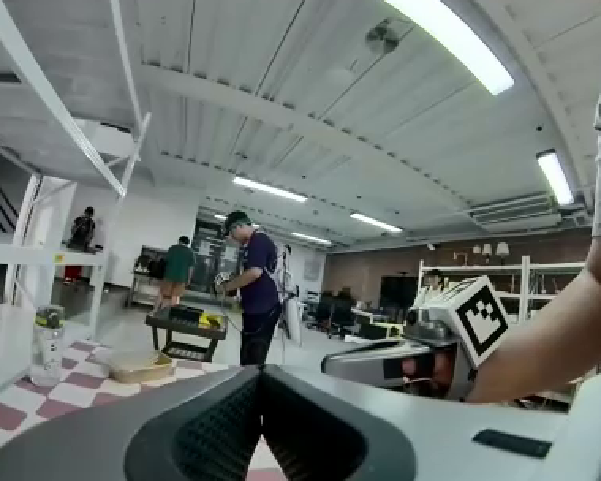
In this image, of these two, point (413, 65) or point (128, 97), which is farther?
point (413, 65)

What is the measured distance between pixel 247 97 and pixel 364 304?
4388 mm

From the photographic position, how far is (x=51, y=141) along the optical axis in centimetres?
55.8

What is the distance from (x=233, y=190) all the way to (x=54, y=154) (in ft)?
13.216

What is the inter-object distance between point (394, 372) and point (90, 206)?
17.945 feet

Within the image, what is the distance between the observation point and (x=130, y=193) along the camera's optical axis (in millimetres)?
4037

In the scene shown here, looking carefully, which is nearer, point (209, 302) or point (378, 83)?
point (378, 83)

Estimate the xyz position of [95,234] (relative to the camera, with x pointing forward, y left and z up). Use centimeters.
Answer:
(365.4, 397.1, 15.4)

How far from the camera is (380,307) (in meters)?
4.910

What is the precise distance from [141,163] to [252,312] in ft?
12.427

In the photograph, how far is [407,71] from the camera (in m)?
1.752

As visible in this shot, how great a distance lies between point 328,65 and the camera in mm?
1829

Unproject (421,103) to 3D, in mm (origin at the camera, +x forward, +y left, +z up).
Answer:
(2064, -1183, 1297)

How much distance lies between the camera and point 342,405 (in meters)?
0.065

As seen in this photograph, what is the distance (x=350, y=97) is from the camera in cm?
216.3

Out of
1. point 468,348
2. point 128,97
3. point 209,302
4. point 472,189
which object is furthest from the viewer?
point 209,302

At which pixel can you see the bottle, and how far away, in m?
(45, 344), 0.281 m

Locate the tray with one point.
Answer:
(141,367)

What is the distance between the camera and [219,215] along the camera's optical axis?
4706mm
